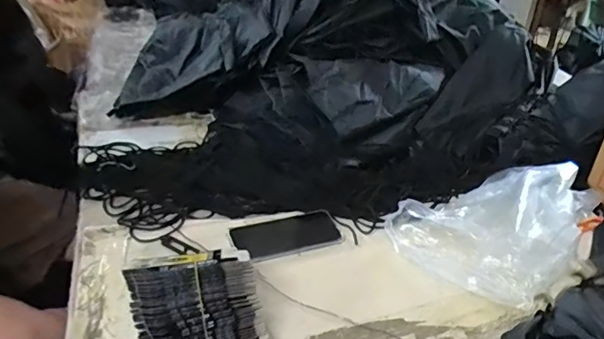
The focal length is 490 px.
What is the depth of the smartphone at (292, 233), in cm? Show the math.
Edge pixels: (234, 246), (337, 226)
Actual size across the line of sight ≈ 15.5 cm
Apparent size = sqrt((337 - 234)^2 + (246 - 226)^2) = 105 px
Depth = focal length * actual size / apparent size = 490 * 15.5 / 105 = 72.3 cm
